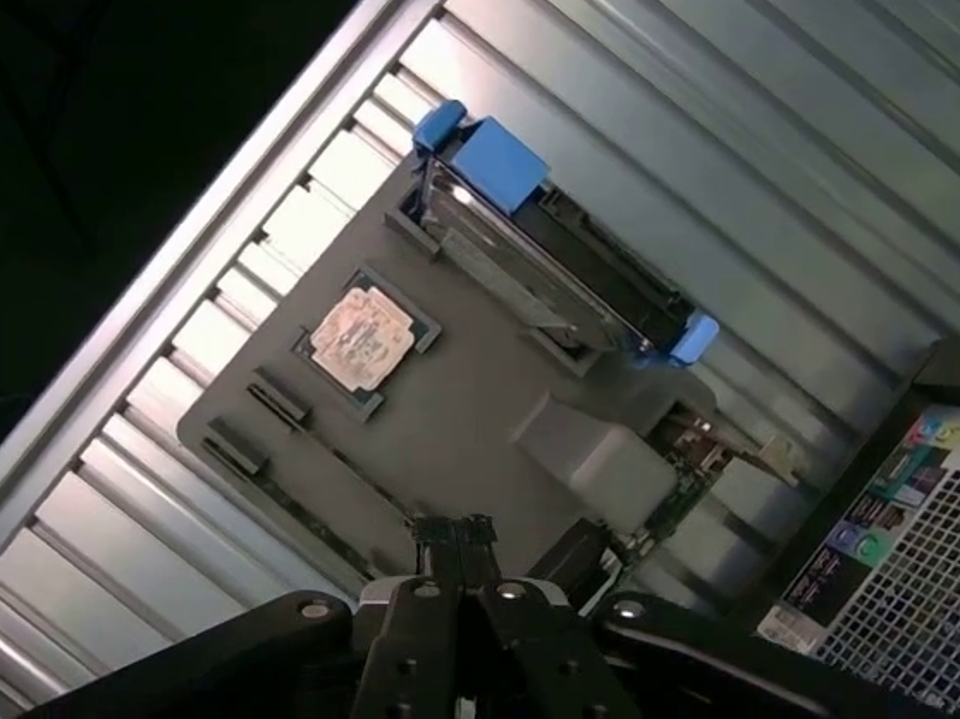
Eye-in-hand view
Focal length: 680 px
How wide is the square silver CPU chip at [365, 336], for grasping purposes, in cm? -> Around 4.4 cm
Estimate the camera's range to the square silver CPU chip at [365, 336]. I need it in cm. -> Around 34.8 cm
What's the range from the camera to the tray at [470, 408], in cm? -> Around 36.2 cm
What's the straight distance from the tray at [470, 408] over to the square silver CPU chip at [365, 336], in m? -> Around 0.069 m
